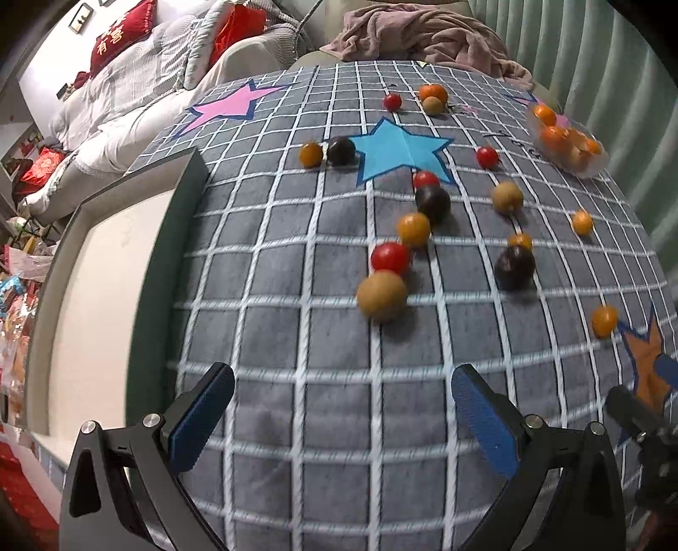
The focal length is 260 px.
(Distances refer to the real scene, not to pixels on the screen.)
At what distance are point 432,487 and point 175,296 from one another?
0.200 meters

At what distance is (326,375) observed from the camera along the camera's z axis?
0.131m

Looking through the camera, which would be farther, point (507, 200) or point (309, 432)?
point (507, 200)

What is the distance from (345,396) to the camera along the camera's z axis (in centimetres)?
12.5

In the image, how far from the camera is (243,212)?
193 millimetres

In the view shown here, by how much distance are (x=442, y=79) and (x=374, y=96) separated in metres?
0.193

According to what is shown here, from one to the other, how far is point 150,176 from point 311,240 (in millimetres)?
211

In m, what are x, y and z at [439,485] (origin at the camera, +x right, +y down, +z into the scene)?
(0.049, 0.099, 0.098)

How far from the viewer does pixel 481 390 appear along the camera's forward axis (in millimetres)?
82

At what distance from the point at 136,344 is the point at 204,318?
5.0cm

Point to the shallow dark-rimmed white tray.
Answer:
(97, 296)

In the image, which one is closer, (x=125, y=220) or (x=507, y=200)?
(x=507, y=200)

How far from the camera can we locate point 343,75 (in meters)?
0.352

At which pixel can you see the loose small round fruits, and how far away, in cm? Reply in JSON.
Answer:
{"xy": [418, 229], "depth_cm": 15.2}

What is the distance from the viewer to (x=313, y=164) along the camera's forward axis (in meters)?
0.208

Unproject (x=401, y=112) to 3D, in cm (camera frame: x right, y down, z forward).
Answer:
(7.3, -21.7, 26.1)

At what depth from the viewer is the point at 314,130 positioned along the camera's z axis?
0.809 ft

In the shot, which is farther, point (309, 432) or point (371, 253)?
point (371, 253)

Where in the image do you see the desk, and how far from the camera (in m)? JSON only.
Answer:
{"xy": [263, 271], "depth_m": 0.163}

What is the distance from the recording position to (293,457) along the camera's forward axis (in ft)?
0.364
